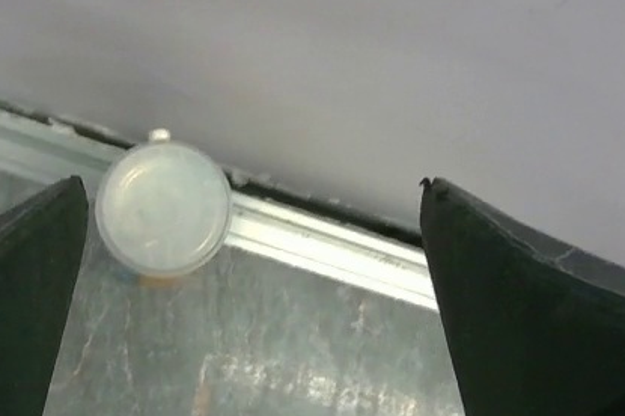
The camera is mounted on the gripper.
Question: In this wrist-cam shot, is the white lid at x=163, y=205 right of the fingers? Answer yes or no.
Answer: No

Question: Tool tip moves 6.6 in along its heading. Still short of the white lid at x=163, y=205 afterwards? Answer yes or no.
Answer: No

